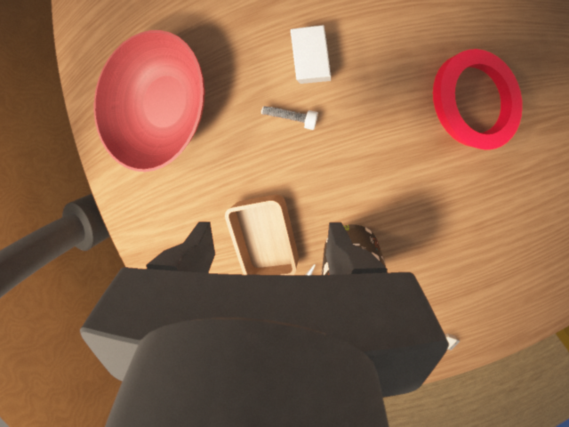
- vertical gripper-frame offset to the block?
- up: 10.9 cm
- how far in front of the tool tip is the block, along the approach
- 14.5 cm
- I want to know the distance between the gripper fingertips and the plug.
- 36.4 cm
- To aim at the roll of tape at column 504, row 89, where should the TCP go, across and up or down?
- right: 24.9 cm, up: 10.6 cm
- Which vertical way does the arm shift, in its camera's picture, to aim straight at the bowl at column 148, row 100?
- up
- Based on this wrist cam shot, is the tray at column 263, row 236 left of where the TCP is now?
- yep
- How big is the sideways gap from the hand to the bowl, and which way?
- left: 16.6 cm
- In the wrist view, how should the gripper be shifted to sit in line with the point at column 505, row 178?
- right: 27.4 cm, up: 0.2 cm
